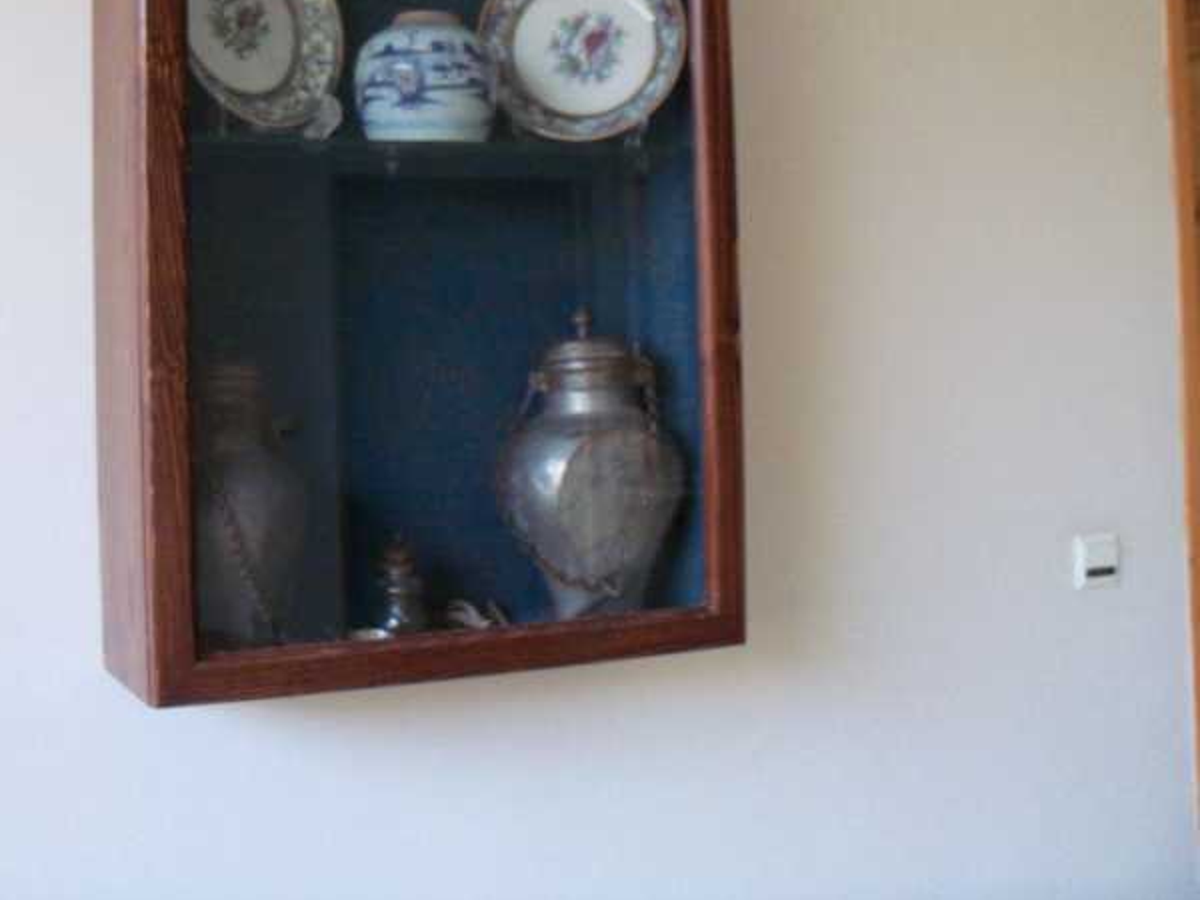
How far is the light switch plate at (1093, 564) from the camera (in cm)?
248.7
